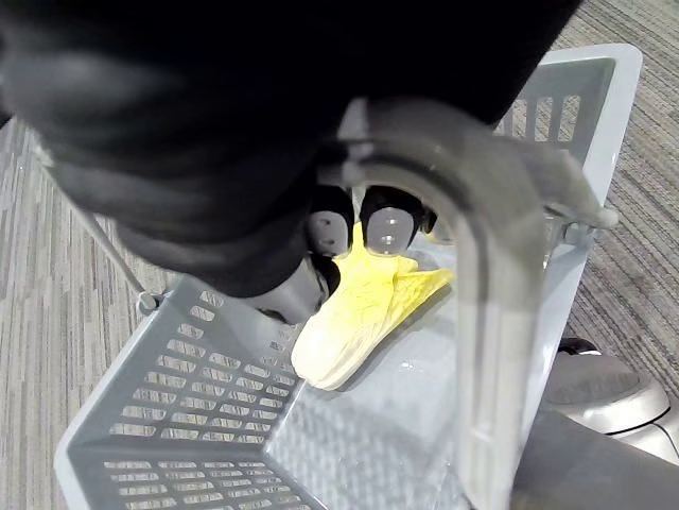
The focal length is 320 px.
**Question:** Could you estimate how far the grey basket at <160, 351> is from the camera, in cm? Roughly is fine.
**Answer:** 28

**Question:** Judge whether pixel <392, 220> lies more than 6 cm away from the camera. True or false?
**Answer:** True.

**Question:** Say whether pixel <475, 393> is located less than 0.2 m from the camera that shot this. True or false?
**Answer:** True.

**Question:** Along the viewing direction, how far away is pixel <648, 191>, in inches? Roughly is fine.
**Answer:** 22

